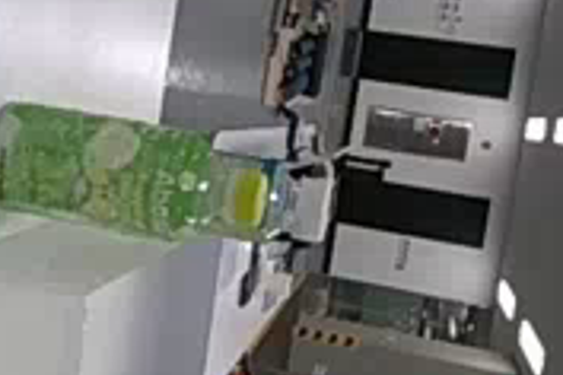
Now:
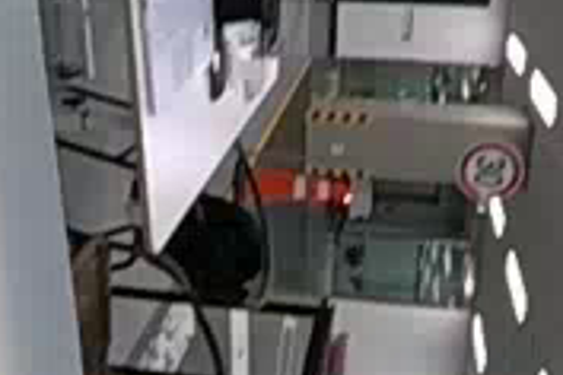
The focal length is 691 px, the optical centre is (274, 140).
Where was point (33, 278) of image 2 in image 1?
out of view
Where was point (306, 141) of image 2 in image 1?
[290, 357]
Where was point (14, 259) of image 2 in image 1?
out of view
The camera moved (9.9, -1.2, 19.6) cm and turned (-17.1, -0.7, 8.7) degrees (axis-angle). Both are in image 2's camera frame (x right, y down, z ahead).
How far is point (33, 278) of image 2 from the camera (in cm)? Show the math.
Match in image 1: out of view, so can't triangulate
Depth by eye ~ 44.2 cm
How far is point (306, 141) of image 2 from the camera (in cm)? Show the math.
Match in image 1: (290, 357)
Lens distortion: small
Corrected for the turn = (290, 357) rotated by (17.1, 0.7, -8.7) degrees = (313, 140)
Parallax in x = 313 - 306 = 7 px, too small to triangulate
Depth by eye ~ 873.3 cm
